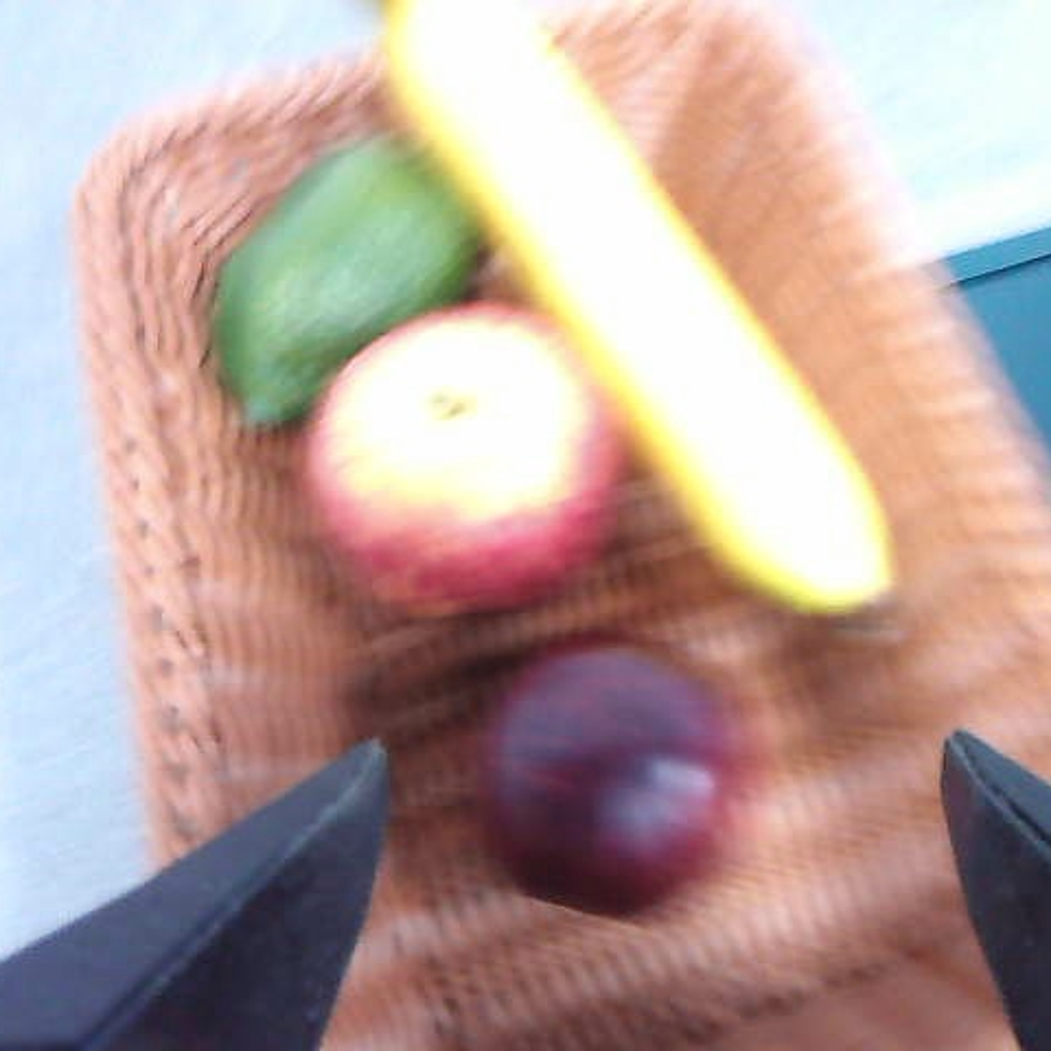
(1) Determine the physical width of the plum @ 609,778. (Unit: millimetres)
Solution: Roughly 51 millimetres.
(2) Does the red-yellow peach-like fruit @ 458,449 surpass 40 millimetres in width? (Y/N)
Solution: Y.
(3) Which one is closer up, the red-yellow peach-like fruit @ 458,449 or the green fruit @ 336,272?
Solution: The red-yellow peach-like fruit.
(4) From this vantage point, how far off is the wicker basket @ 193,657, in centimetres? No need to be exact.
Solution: Roughly 21 centimetres.
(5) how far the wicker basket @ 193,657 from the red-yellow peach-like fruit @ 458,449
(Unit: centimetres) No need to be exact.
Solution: Roughly 7 centimetres.
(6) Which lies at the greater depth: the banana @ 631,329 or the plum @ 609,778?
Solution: The banana.
